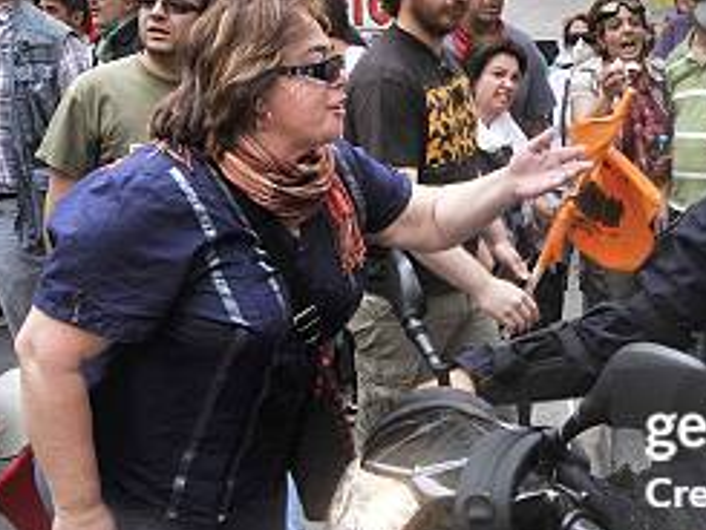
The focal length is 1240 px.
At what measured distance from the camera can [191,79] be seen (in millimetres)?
2159

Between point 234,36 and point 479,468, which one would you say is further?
point 234,36

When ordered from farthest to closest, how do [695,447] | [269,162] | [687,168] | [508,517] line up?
[687,168] → [269,162] → [695,447] → [508,517]

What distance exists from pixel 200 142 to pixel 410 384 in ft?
5.98

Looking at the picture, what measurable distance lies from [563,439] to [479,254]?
1.94 m

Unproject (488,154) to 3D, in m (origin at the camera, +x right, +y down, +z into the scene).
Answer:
(0.47, -0.38, 4.26)

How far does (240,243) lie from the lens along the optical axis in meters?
2.09

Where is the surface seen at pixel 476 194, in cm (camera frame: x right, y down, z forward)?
(26, -15, 262)

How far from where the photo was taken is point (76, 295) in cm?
202

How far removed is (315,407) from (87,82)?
1978mm

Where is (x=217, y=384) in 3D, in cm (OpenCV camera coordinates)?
(-23, 20, 214)

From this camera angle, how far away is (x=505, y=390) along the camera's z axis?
7.05 feet

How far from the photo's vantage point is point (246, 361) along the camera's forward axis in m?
2.12

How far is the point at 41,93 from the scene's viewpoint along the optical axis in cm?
498

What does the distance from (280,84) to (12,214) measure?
3.13m

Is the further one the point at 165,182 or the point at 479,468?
the point at 165,182

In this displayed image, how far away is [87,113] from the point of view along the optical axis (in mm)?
3999

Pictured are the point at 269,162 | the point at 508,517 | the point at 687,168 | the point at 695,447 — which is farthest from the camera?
the point at 687,168

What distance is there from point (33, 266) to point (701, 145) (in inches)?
109

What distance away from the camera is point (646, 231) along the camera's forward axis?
3117 mm

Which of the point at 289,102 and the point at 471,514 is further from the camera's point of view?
the point at 289,102

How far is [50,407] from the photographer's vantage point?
2071mm

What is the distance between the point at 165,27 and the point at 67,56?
1.37m
